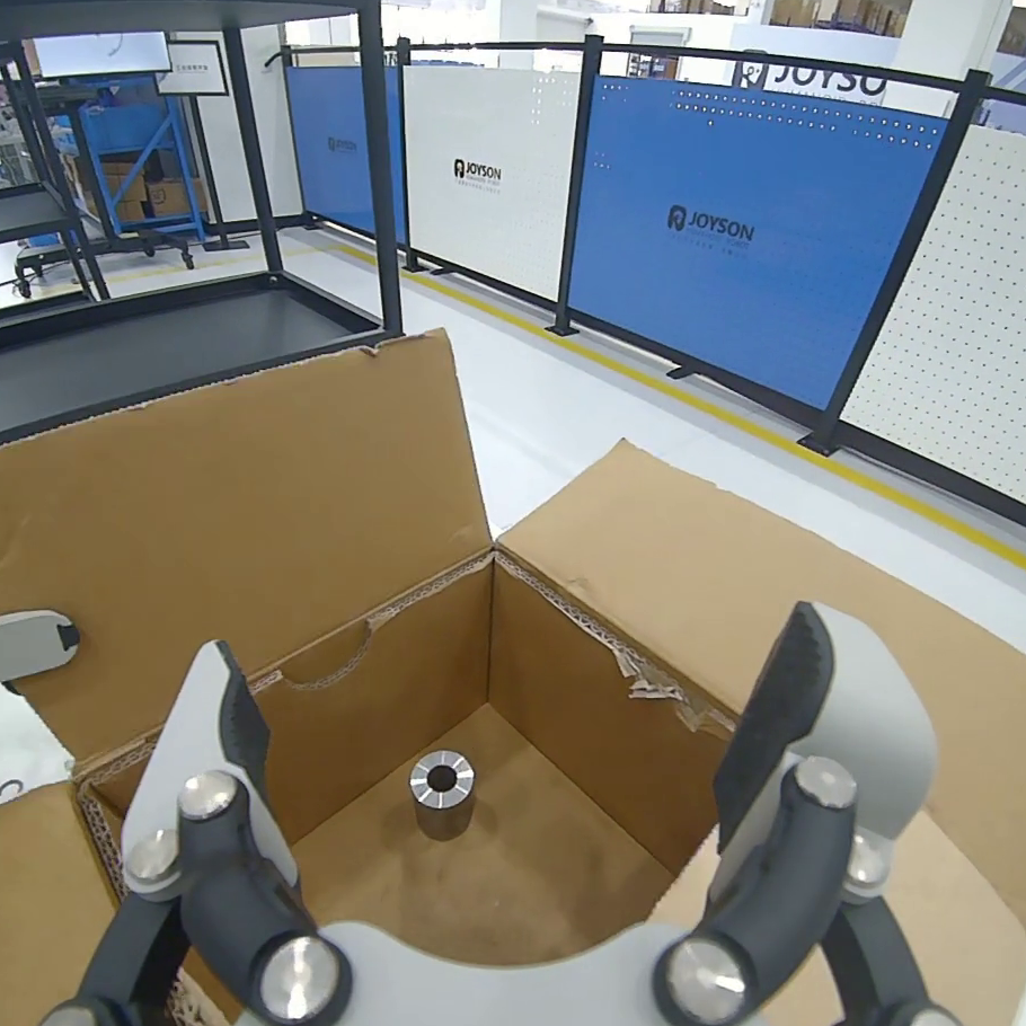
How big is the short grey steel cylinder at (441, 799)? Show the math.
Physical span ≈ 5.6 cm
Edges: (441, 750), (441, 839)
Span in the image = 839 - 750 = 89 px
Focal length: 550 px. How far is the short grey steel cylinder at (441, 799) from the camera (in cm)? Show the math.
Depth = focal length * physical span / span in the image = 550 * 5.6 / 89 = 34.6 cm
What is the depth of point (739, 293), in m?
2.133
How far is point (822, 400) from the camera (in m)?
2.108
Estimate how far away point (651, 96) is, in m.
1.993
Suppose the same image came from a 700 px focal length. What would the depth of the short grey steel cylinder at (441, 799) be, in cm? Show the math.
Depth = focal length * physical span / span in the image = 700 * 5.6 / 89 = 44.0 cm
